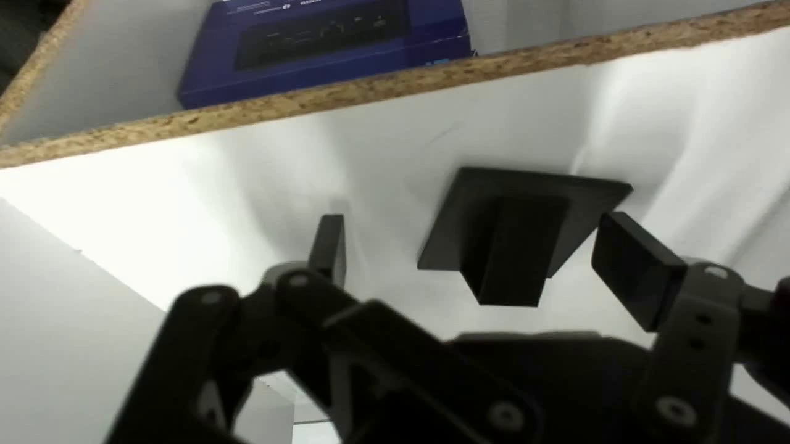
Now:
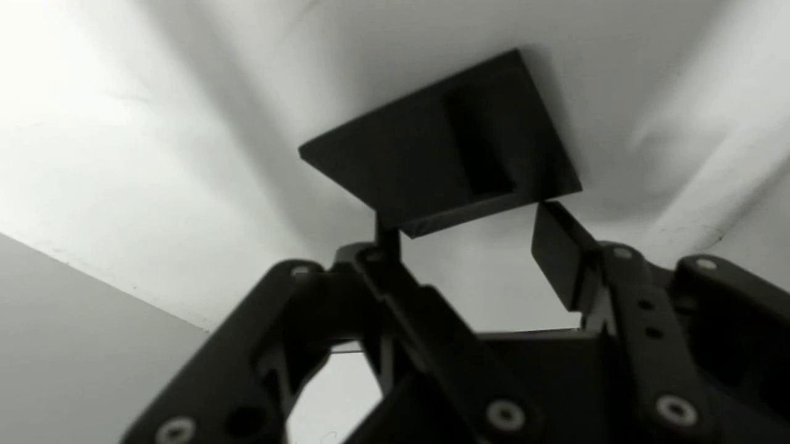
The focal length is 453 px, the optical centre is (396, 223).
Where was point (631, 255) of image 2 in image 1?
on the gripper
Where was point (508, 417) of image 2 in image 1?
on the gripper
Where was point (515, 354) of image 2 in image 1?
on the gripper
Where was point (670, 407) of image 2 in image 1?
on the gripper
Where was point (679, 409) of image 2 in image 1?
on the gripper
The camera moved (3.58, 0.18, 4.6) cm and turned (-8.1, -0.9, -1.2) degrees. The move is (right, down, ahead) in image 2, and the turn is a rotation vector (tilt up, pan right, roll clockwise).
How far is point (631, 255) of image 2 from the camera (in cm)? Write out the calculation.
In image 1: it moves with the camera, so can't triangulate
Estimated depth ≈ 12.3 cm
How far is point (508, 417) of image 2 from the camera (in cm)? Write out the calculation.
In image 1: it moves with the camera, so can't triangulate
Estimated depth ≈ 6.8 cm
